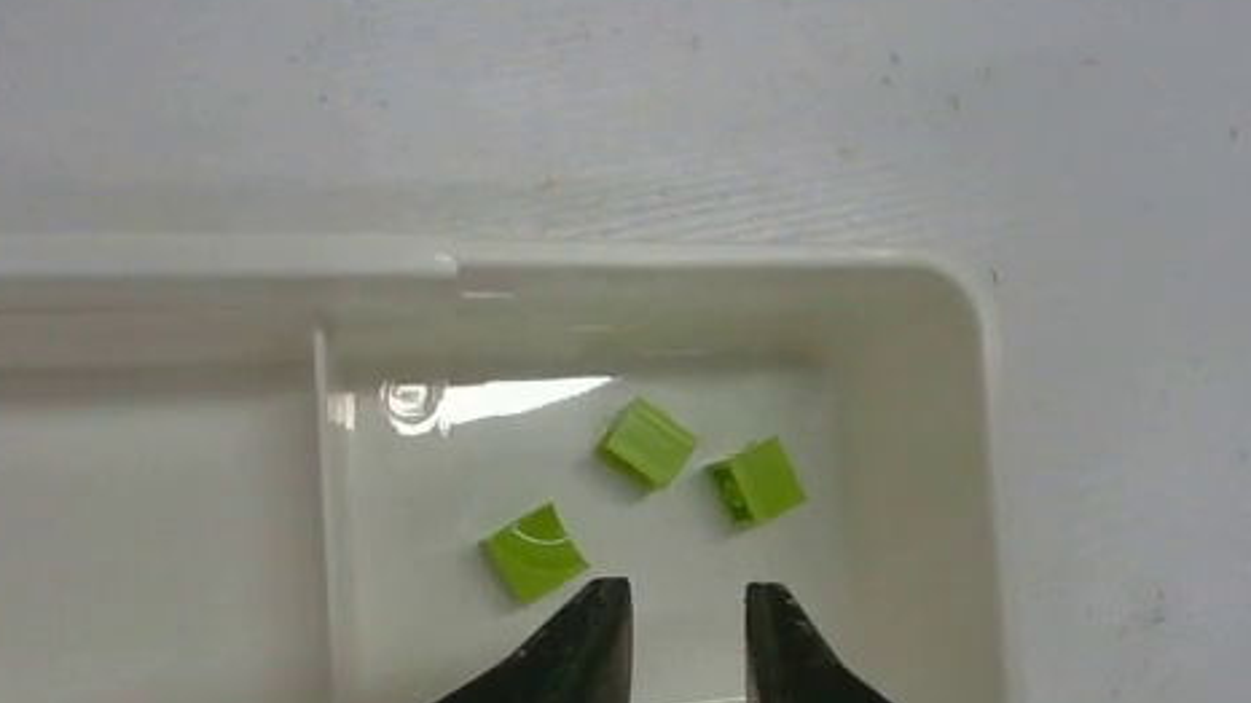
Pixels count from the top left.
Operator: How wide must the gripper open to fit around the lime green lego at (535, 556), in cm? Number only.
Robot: 1.6
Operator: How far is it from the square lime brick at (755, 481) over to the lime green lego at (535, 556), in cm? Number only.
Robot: 4.9
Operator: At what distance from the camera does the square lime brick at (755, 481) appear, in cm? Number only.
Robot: 22.6
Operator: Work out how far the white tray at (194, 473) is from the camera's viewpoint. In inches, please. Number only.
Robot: 8.1
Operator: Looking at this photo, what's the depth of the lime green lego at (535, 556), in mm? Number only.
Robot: 218
